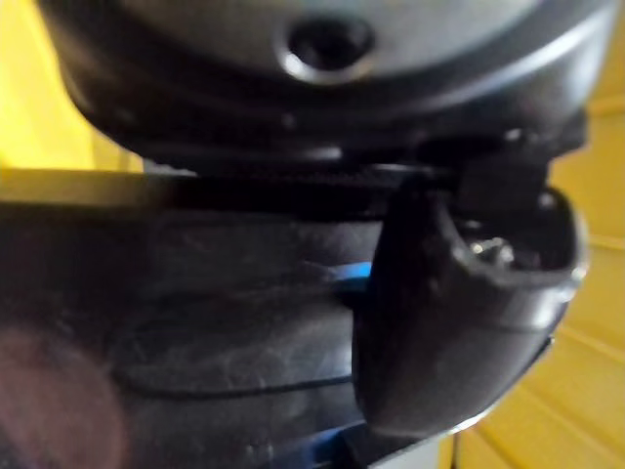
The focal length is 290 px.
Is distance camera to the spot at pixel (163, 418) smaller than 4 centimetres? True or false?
false
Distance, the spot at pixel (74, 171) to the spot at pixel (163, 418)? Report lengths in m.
~0.070 metres
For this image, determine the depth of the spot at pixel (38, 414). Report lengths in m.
Close to 0.075 metres.
